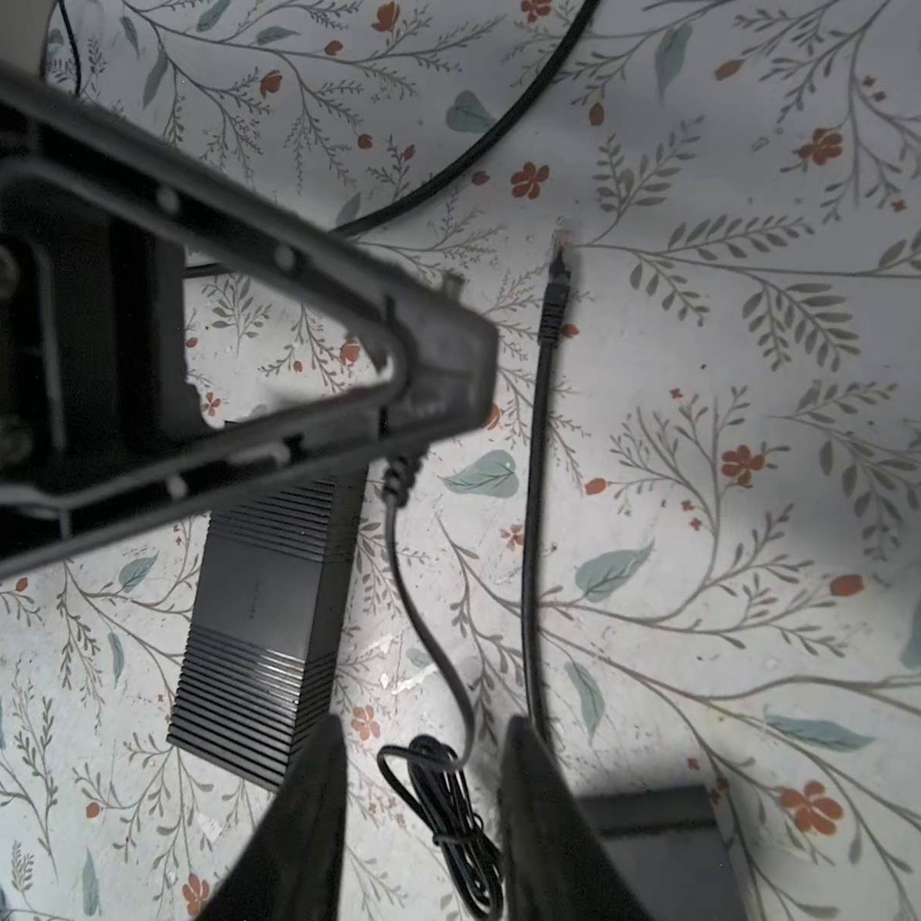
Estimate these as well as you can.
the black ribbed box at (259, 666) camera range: 22.1 centimetres
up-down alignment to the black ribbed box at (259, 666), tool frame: Down 9.0 centimetres
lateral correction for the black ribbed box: Left
